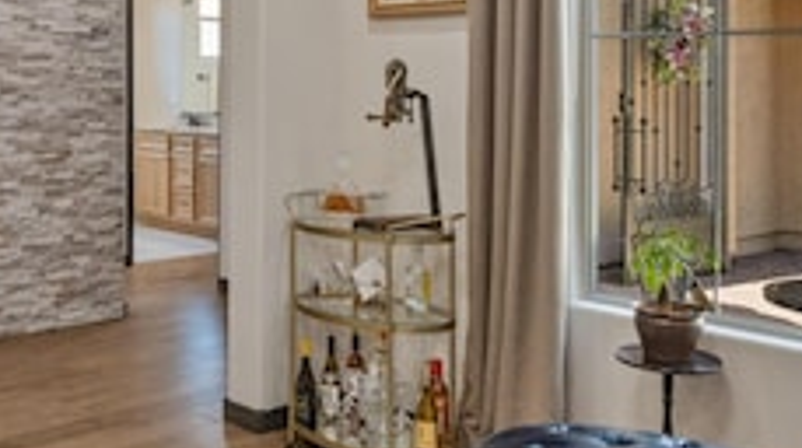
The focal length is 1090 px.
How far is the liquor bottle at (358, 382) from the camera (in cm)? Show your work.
Edge pixels: (356, 333), (357, 441)
True size ≈ 39.3 cm
Apparent size = √((357 - 356)² + (441 - 333)²) = 108 px
Distance from the camera = focal length × true size / apparent size = 1090 × 39.3 / 108 = 396.6 cm
